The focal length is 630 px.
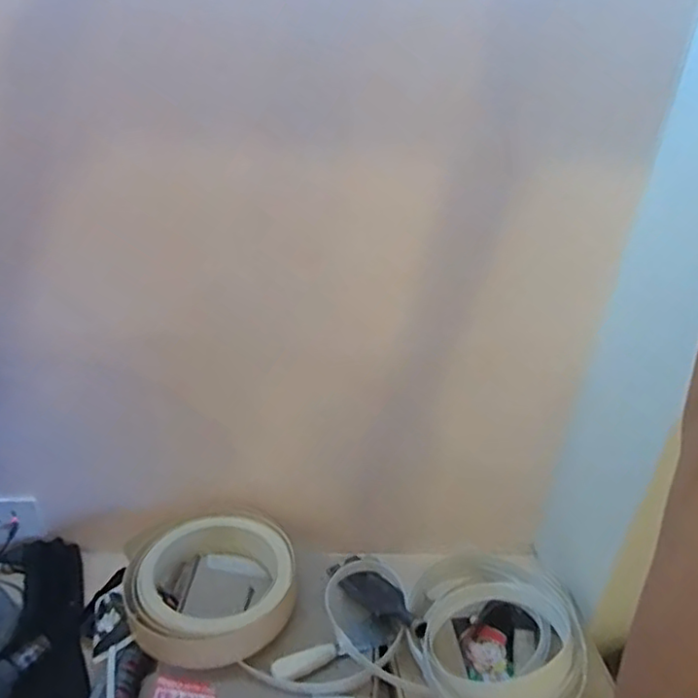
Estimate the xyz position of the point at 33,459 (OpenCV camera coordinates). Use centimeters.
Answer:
(-44.2, 15.5, 88.4)

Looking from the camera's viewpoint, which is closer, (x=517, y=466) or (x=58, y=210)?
(x=58, y=210)

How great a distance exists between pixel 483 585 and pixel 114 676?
46.4cm

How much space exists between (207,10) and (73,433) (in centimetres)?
58.2

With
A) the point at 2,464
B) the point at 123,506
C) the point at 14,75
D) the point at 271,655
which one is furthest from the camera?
the point at 123,506

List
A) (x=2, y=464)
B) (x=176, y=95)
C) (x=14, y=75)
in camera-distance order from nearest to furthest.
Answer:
1. (x=14, y=75)
2. (x=176, y=95)
3. (x=2, y=464)

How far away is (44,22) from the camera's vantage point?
2.014ft

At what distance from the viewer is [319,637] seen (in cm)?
81.3

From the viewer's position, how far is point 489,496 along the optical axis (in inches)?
35.97

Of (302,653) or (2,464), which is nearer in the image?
(302,653)

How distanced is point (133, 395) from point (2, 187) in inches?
13.20

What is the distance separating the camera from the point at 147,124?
71.1 cm

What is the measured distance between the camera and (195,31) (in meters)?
0.672

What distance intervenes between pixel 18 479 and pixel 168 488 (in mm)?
206

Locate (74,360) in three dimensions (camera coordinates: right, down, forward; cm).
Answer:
(-37.0, 1.5, 84.8)

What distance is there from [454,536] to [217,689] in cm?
38.5

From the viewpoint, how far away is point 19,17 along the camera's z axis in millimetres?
603

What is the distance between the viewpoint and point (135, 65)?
673 mm

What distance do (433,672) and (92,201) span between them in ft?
2.169

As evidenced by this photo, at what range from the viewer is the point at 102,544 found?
3.190 ft

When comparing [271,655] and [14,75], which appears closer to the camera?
[14,75]

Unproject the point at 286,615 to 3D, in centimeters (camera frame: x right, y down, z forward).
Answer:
(-8.0, 34.1, 80.5)

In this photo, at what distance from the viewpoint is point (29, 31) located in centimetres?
61.3
